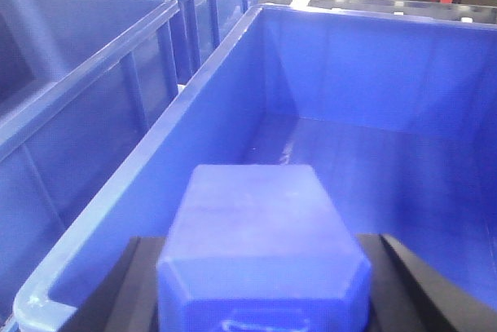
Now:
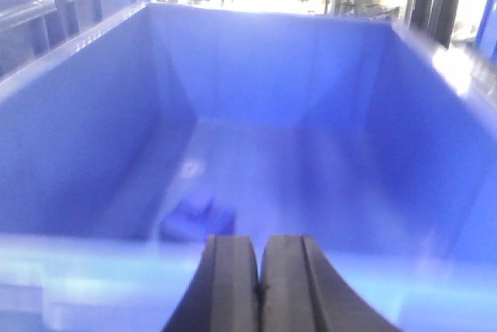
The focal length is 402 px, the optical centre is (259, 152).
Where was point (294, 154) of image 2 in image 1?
[395, 165]
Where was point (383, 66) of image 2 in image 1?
out of view
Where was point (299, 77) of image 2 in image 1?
[410, 82]
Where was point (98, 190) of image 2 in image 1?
hidden
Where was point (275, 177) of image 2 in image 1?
[374, 191]
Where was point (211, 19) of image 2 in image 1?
[323, 23]
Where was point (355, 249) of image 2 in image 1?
hidden
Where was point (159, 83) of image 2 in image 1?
[267, 80]
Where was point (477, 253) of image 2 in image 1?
out of view
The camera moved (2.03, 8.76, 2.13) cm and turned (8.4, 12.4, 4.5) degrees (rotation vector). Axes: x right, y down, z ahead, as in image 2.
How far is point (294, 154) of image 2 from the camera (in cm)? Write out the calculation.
Same point in image 1: (395, 165)
Lens distortion: small
Without the rotation = (395, 165) rotated by (-8.4, -12.4, -4.5) degrees = (307, 216)
Shift in y = 216 - 154 = 62 px
Pixels from centre = 216 - 152 = 64 px
Depth = (focal length * move down - pixels from centre * move ahead) / shift = (402 * 8.76 - 64 * 2.13) / 62 = (3521.52 - 136.32) / 62 = 3385.2 / 62 = 54.6 cm
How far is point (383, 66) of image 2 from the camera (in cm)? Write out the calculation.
Same point in image 1: out of view, so can't triangulate
Depth: about 54.1 cm
